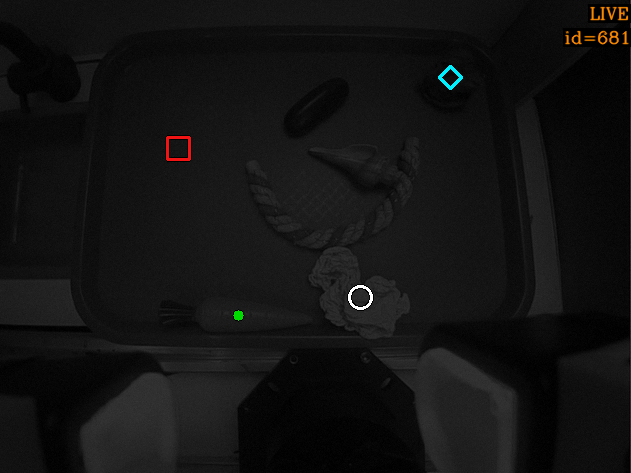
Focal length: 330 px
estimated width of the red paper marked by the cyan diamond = 5.2 centimeters.
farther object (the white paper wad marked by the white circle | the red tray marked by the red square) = The red tray.
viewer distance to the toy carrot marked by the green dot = 26.9 centimeters.
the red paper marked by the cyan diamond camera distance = 28.3 centimeters.
